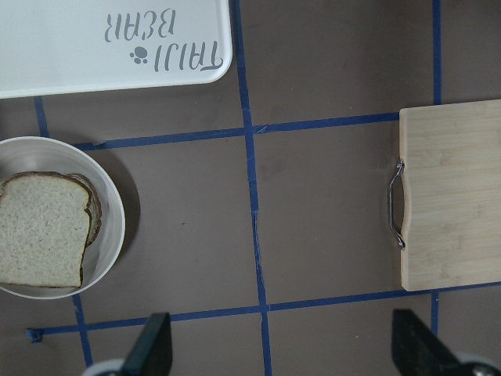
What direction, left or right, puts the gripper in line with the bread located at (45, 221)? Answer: Hmm, left.
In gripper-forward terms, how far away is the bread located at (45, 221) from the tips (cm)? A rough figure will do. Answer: About 25 cm.
